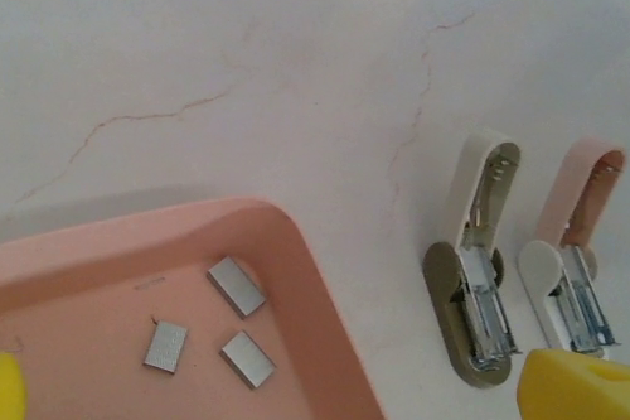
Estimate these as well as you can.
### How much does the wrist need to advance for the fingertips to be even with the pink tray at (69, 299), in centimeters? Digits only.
8.8

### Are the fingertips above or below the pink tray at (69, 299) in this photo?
below

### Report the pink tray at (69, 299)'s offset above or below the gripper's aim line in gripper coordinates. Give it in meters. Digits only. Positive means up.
-0.051

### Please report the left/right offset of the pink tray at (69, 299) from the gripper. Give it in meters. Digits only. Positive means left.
+0.079

